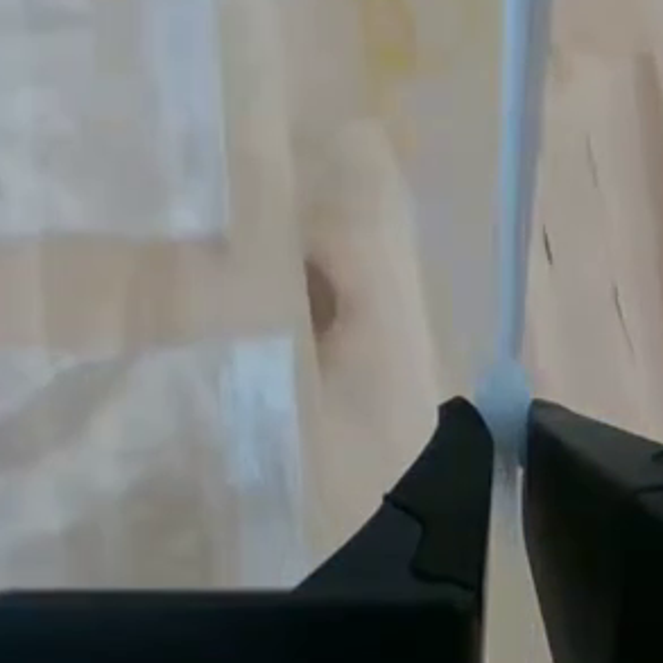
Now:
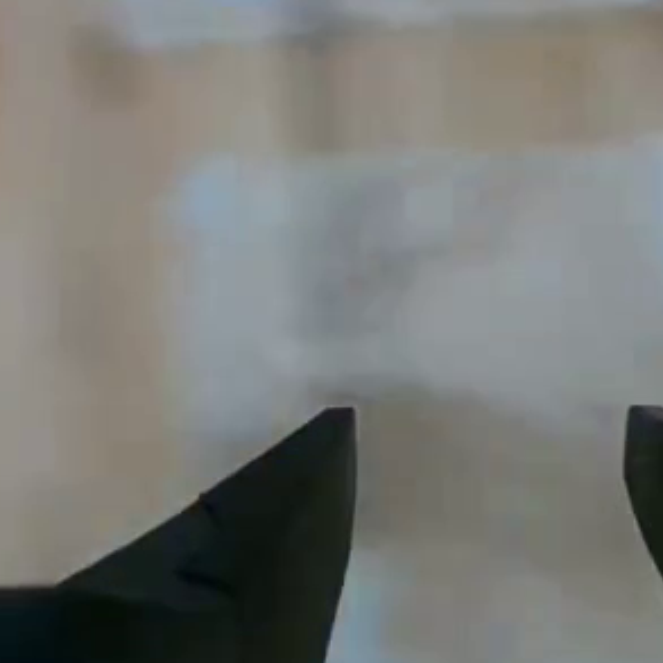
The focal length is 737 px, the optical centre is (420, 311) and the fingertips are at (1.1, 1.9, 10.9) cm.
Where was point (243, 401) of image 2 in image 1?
out of view
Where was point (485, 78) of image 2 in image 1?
[70, 287]
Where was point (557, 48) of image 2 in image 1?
[132, 264]
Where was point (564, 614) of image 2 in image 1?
out of view
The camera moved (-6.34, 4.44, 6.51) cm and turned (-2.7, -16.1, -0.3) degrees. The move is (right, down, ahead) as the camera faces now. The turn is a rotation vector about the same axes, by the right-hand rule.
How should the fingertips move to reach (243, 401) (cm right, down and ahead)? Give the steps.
Same point in image 1: out of view, so can't triangulate
Depth ~ 19.2 cm
Right of the camera = (x - centre x) * depth / focal length = (243 - 420) * 19.2 / 737 = -4.6 cm
Down from the camera = (y - centre y) * depth / focal length = (401 - 311) * 19.2 / 737 = 2.3 cm
Offset = (right, down, depth) - fingertips = (-4.6, 2.3, 19.2) - (1.1, 1.9, 10.9) = (-5.7, 0.4, 8.3) cm
Between the fingers? no
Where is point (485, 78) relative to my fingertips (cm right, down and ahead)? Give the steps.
Same point in image 1: (70, 287)
Lens distortion: small
Without the rotation = (70, 287) rotated by (2.7, 16.1, 0.3) degrees = (299, 254)
Parallax in x = 299 - 485 = -186 px
Pixels from centre = 299 - 420 = -121 px
Depth = (focal length * move right - pixels from centre * move ahead) / parallax = (737 * (-6.34) - (-121) * 6.51) / (-186) = (-4672.58 - (-787.71)) / (-186) = -3884.87 / (-186) = 20.9 cm
Right of the camera = (x - centre x) * depth / focal length = (485 - 420) * 20.9 / 737 = 1.8 cm
Down from the camera = (y - centre y) * depth / focal length = (78 - 311) * 20.9 / 737 = -6.6 cm
Offset = (right, down, depth) - fingertips = (1.8, -6.6, 20.9) - (1.1, 1.9, 10.9) = (0.7, -8.5, 10.0) cm
Between the fingers? no
